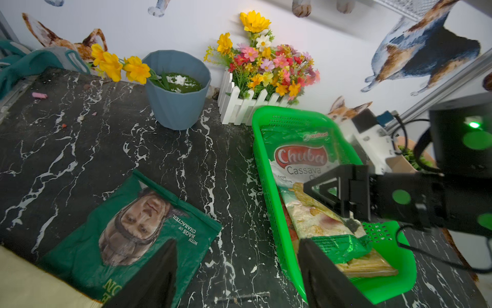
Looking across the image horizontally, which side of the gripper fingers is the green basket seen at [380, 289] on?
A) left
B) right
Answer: B) right
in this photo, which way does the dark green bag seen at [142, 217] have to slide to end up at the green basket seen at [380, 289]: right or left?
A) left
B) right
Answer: B) right
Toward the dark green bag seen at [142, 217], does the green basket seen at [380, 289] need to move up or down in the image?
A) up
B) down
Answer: A) up
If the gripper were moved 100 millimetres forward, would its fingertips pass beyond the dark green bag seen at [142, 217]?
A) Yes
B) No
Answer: B) No
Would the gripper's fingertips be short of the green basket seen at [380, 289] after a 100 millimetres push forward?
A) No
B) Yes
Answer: A) No
